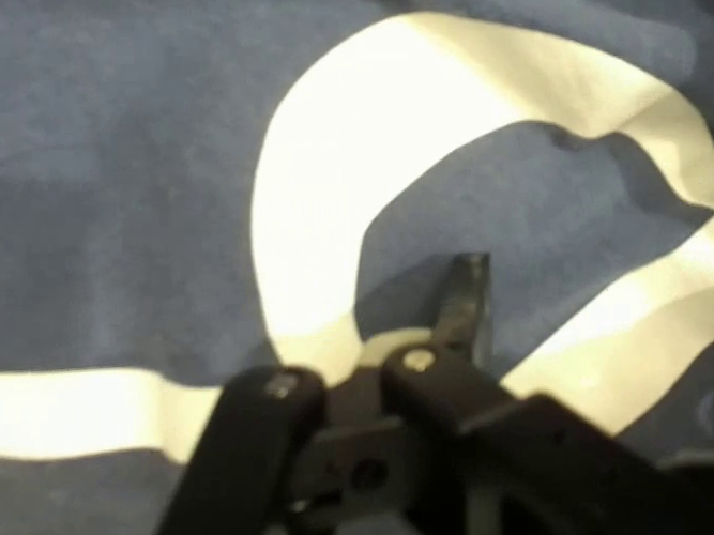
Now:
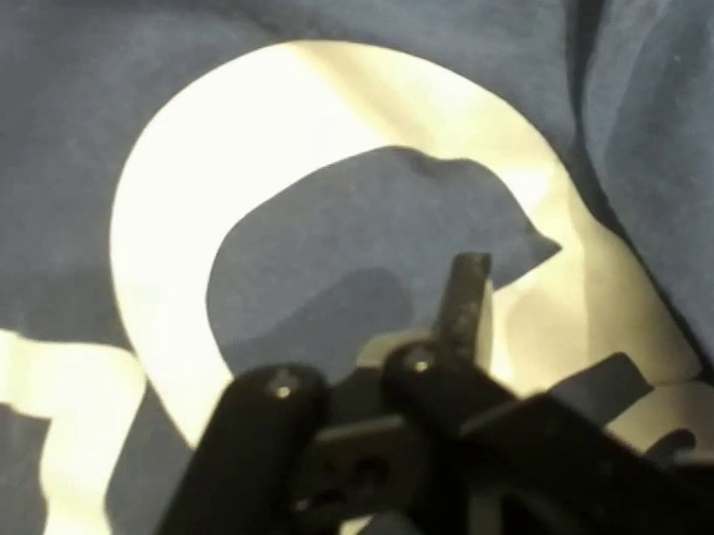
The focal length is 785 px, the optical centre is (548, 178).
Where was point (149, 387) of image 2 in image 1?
hidden
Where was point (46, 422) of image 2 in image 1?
hidden
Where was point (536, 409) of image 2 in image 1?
on the gripper
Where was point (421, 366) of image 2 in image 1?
on the gripper
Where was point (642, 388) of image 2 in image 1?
out of view
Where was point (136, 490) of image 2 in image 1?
hidden
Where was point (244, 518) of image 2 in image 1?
on the gripper
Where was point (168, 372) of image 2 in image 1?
hidden
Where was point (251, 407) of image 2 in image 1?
on the gripper
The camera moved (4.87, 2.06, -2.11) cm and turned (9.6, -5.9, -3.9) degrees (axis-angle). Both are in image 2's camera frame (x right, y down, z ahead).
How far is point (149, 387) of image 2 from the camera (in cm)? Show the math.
Match in image 1: hidden, so can't triangulate
Depth ≈ 16.8 cm
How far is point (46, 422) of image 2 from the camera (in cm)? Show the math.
Match in image 1: hidden, so can't triangulate
Depth ≈ 16.1 cm
